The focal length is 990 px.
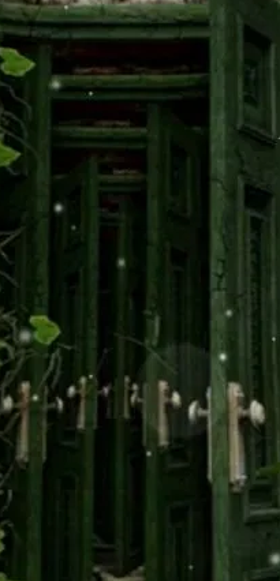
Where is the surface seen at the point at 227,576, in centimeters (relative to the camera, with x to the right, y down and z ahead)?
(24, 80, 275)

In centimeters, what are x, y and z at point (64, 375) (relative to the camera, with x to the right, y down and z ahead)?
(-52, 59, 677)

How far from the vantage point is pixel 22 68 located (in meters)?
3.39

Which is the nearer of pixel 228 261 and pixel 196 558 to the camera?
pixel 228 261

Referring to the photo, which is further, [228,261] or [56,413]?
[56,413]

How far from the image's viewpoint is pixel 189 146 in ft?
16.3

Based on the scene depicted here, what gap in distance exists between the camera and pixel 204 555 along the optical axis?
16.3ft

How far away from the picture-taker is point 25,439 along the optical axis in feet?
11.6

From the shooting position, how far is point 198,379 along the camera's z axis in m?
5.13

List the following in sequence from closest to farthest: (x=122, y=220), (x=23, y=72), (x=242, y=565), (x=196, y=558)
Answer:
1. (x=242, y=565)
2. (x=23, y=72)
3. (x=196, y=558)
4. (x=122, y=220)

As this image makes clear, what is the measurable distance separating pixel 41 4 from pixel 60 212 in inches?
94.9

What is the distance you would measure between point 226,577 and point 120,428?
178 inches

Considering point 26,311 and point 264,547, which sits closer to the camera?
point 264,547

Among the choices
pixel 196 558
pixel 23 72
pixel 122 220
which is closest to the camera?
pixel 23 72

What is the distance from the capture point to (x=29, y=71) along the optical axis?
3789 millimetres

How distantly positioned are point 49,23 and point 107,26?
0.70 feet

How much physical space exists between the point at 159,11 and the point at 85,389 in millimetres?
2562

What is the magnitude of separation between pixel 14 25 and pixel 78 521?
2788mm

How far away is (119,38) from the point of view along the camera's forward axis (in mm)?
3748

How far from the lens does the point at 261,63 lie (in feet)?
10.7

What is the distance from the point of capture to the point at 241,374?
290 centimetres

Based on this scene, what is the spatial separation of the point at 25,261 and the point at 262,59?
116 centimetres

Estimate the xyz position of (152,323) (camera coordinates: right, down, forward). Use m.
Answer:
(0.06, 0.17, 4.86)
